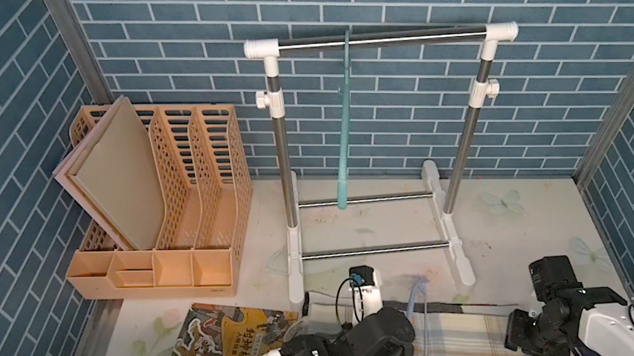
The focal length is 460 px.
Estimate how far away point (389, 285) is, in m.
1.031
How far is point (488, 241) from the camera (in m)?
1.108
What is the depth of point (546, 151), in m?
1.212
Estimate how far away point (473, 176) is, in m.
1.276
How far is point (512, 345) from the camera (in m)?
0.797
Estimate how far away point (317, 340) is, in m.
0.588
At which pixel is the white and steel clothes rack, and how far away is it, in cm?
(323, 226), 113.9 cm
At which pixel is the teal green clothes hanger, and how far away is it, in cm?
(342, 193), 74.3 cm
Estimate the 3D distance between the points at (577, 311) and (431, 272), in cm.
44.3
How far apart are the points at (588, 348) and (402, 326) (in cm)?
25.6
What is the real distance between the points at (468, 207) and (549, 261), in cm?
46.8
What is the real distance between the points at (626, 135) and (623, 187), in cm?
12.5
